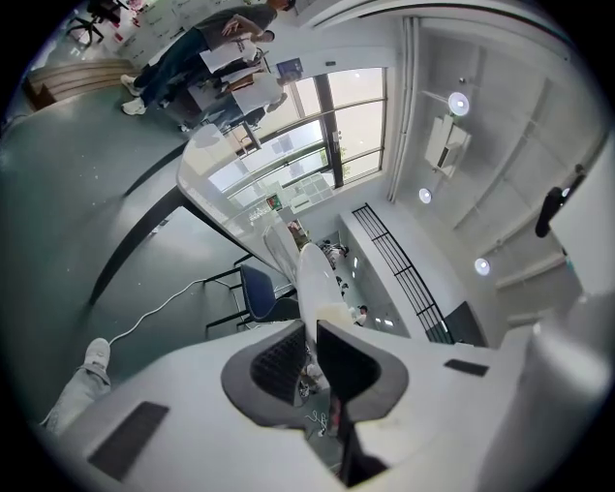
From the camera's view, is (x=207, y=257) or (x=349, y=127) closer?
(x=207, y=257)

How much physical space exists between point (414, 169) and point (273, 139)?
533.2 cm

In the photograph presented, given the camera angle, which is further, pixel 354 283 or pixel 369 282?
pixel 354 283

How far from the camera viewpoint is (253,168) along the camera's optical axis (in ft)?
11.654

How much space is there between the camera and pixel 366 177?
4.887 meters

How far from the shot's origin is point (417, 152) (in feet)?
13.107

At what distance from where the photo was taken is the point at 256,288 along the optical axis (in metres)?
0.952

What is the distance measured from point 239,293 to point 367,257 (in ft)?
14.559

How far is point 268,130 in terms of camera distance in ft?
9.490

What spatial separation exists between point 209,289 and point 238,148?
3.271 meters

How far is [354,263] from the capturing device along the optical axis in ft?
20.557

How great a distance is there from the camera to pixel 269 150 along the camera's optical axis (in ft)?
10.980

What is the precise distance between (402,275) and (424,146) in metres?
4.598

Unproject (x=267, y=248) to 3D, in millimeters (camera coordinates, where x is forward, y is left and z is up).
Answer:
(608, 169, -10)

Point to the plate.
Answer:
(313, 280)

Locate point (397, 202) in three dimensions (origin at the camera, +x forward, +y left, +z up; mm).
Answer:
(5597, -3887, 1873)

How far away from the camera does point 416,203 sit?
5286 mm

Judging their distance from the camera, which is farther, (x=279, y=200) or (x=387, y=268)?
(x=387, y=268)
